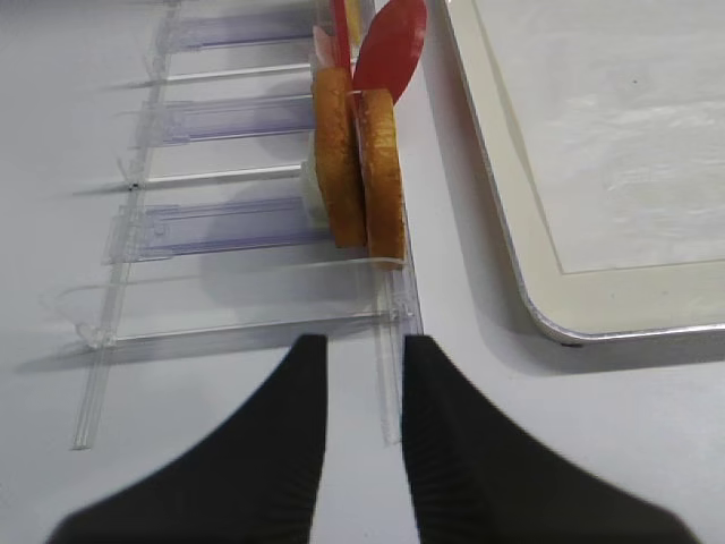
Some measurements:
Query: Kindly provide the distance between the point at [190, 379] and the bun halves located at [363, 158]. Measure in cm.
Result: 14.9 cm.
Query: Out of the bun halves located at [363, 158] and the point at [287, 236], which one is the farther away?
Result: The point at [287, 236].
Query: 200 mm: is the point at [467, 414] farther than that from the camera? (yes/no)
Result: No.
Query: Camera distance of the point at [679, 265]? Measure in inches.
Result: 12.6 in.
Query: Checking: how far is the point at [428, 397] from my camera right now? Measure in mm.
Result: 89 mm.
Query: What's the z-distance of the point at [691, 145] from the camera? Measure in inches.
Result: 14.6 in.
